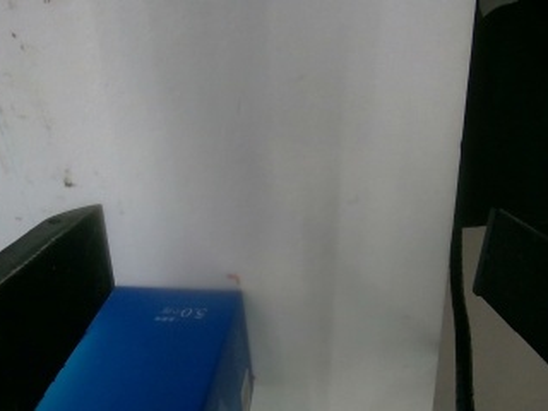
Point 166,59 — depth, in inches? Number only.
8.5
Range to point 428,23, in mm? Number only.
195
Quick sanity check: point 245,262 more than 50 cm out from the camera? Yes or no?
no
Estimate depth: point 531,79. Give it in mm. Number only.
298
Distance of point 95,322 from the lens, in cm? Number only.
24.4
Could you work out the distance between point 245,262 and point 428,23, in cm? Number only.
18.1
